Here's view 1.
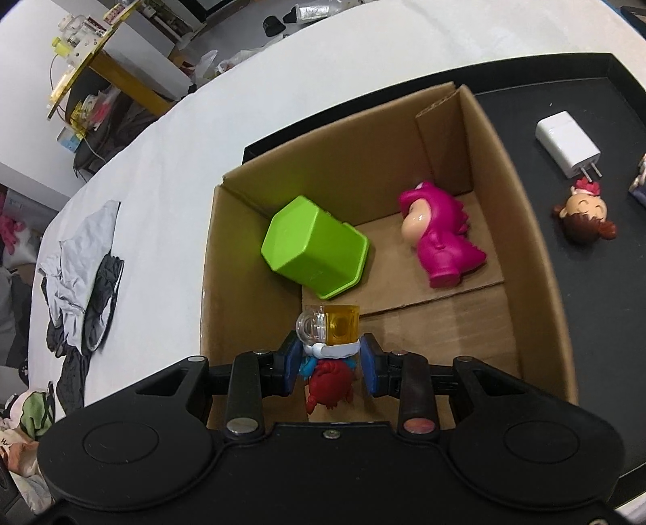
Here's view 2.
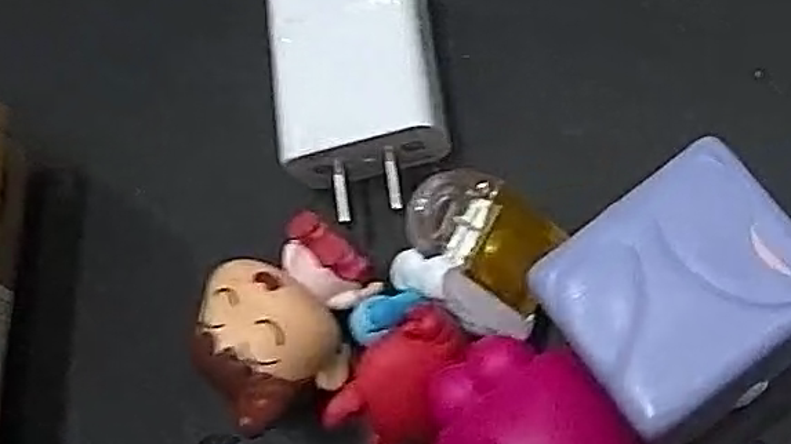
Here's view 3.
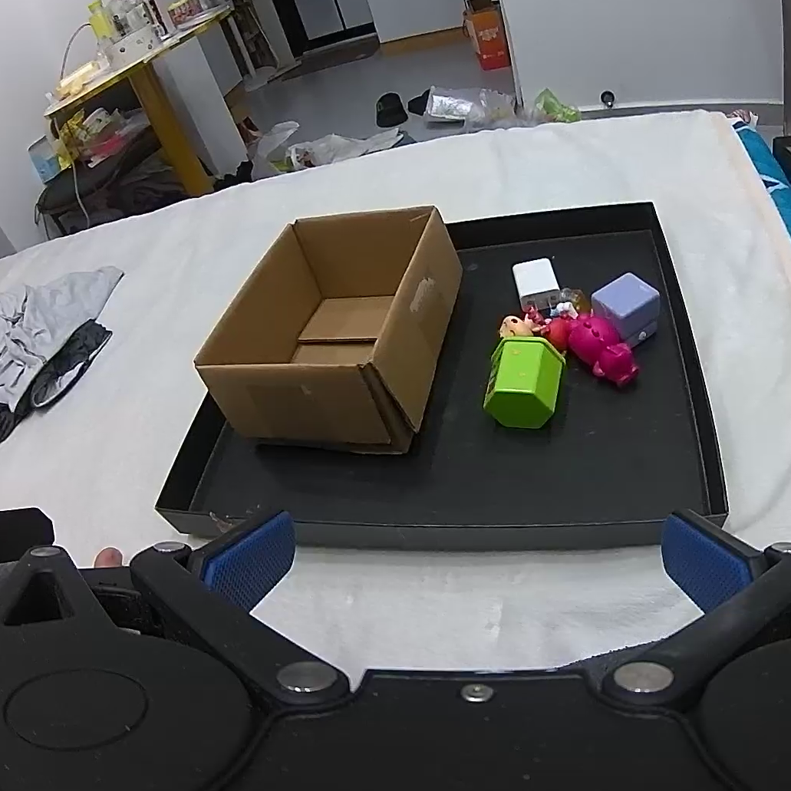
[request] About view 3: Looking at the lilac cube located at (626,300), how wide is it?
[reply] roughly 0.056 meters
